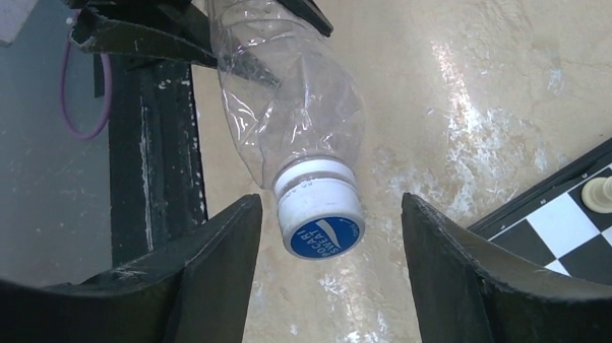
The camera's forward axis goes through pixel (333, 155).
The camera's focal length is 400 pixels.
### If the gripper's fingertips are the origin and the axes are the camera's (x right, y down, z forward), what are the bottle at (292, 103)'s coordinates in cm?
(-1.5, -3.8, 0.8)

